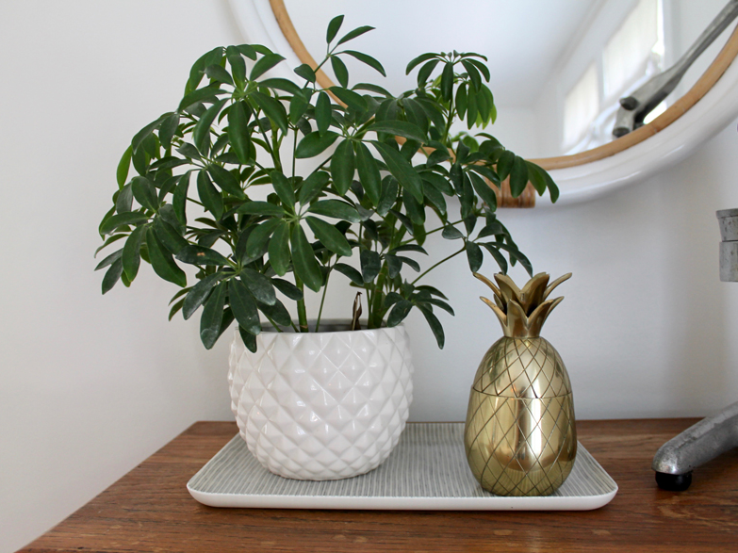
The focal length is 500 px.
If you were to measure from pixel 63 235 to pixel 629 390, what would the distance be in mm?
1142

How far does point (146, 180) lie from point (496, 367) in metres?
0.45

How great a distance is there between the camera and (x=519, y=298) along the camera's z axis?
1.97ft

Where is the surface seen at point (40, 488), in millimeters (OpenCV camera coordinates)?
(-661, 427, 1034)

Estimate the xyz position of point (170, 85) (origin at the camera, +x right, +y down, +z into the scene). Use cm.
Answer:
(-39, -37, 99)

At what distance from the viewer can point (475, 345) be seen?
3.13 ft

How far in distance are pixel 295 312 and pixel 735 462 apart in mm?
734

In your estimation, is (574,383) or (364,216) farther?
(574,383)

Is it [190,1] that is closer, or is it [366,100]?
[366,100]

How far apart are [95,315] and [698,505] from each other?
1.05m

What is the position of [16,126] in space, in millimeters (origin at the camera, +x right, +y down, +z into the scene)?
(-697, -297, 1019)

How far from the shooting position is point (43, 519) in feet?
3.40

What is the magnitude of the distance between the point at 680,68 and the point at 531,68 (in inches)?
10.0

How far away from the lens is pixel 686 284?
92 centimetres

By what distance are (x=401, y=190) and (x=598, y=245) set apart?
467 mm

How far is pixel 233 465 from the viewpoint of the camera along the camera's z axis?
2.30 ft

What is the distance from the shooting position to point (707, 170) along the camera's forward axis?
900mm

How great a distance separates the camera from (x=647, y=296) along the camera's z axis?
0.93m

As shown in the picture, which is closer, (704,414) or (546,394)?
(546,394)

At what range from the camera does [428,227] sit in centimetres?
94

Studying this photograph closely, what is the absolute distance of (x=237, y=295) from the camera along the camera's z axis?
514mm
